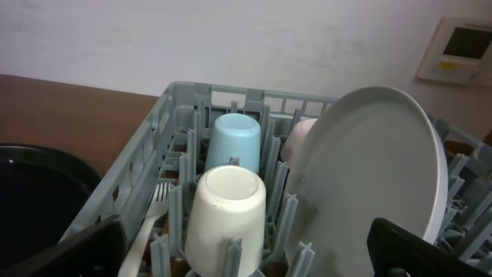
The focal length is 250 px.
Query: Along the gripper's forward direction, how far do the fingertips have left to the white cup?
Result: The white cup: 0.076 m.
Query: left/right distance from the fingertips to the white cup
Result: Estimate: 0.013 m left.
